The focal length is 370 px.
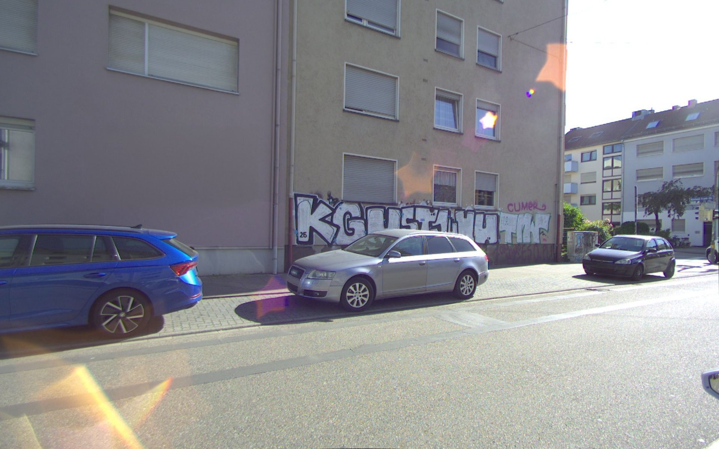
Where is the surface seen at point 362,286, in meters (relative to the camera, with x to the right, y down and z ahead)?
(0.00, 1.06, 6.82)

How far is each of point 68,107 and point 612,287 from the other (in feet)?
45.9

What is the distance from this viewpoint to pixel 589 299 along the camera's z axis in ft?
27.0

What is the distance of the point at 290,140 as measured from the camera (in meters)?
10.7

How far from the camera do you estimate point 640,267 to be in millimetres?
12347

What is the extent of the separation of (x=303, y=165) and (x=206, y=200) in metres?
2.90

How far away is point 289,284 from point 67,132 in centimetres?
608

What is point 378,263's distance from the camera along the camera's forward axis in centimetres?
710

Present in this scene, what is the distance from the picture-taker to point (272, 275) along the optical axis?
9.93m

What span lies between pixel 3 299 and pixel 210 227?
209 inches

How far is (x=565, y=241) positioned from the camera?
17600 millimetres

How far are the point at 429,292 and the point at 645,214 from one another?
1806 inches

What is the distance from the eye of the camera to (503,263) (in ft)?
48.4

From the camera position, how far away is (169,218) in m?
9.16

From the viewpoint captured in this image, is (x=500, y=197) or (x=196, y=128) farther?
(x=500, y=197)

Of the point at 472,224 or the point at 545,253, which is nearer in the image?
the point at 472,224

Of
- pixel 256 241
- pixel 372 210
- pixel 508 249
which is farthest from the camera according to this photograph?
pixel 508 249

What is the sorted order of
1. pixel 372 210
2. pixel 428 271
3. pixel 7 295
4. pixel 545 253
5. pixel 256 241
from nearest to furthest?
pixel 7 295, pixel 428 271, pixel 256 241, pixel 372 210, pixel 545 253

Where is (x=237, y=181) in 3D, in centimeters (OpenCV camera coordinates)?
(-336, -120, 998)

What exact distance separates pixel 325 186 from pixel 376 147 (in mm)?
2244

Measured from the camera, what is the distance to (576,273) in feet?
41.7

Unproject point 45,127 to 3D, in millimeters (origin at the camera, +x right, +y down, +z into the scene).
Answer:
(-6851, -2072, 7963)

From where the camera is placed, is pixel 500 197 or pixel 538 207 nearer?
pixel 500 197
